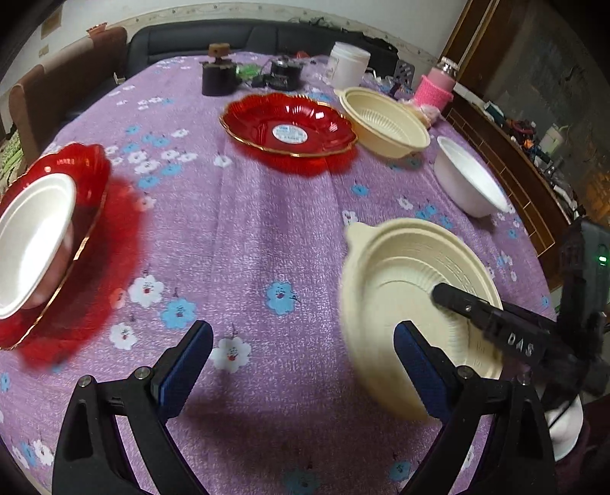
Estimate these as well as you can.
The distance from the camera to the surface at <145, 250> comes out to 15.0 cm.
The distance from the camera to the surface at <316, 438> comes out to 11.3 cm.
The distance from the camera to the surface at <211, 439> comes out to 9.8 cm.
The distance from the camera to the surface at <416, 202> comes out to 26.0 cm.
